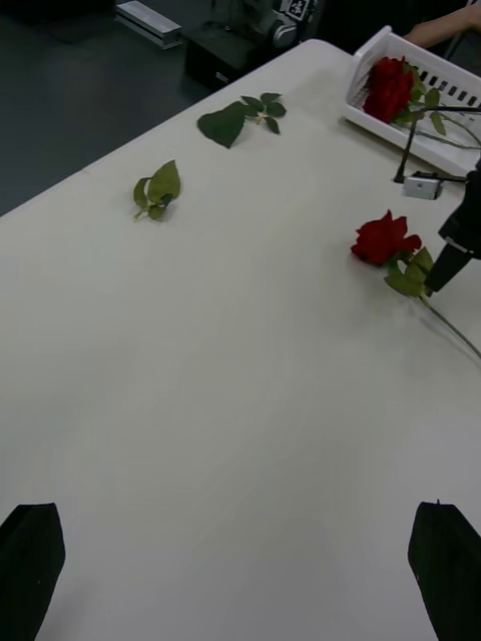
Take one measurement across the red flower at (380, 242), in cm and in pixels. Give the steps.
True size ≈ 7.7 cm
Edges: (357, 256), (406, 228)
Size in pixels = √((406 - 357)² + (256 - 228)²) = 56 px
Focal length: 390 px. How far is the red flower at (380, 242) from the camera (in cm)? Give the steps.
Depth = focal length · true size / size in pixels = 390 · 7.7 / 56 = 53.6 cm
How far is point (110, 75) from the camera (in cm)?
206.1
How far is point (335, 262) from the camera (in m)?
0.570
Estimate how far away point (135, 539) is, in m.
0.325
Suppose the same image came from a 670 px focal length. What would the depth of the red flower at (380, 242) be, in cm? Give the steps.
Depth = focal length · true size / size in pixels = 670 · 7.7 / 56 = 92.1 cm
